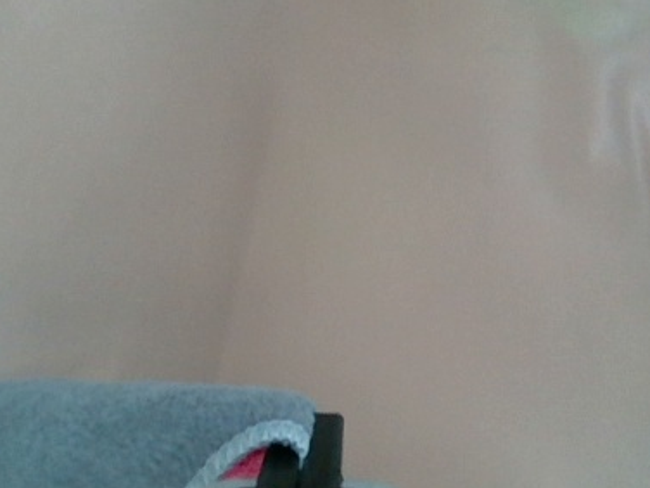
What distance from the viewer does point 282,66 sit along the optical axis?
534 mm

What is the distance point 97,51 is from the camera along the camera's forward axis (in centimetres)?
46.3

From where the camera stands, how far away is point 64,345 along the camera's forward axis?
0.389 m

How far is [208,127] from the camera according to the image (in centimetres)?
48.3

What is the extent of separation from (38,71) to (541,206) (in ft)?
1.430

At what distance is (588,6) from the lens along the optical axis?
2.596 feet

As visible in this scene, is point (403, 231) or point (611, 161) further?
point (611, 161)

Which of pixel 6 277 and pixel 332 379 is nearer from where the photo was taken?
pixel 6 277

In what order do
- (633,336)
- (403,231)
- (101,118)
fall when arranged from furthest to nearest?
(633,336) → (403,231) → (101,118)

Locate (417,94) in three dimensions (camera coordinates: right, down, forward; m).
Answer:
(0.084, -0.135, 0.594)

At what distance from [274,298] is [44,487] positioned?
251 millimetres

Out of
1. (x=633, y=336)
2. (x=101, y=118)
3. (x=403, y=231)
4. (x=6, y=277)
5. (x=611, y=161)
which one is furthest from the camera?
(x=611, y=161)

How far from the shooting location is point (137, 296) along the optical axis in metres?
0.417

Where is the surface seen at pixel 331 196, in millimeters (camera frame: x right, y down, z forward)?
(5, -37, 510)

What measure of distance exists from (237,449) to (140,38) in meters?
0.398

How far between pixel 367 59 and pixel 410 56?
52 mm

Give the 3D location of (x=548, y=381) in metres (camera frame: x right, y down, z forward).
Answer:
(0.182, 0.111, 0.545)

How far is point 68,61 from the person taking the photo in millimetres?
450

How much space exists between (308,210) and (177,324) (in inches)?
5.18

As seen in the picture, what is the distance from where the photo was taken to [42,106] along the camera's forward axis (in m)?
0.431

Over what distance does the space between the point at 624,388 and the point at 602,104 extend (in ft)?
1.047

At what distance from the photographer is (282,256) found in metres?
0.473

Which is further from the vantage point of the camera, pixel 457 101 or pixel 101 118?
pixel 457 101
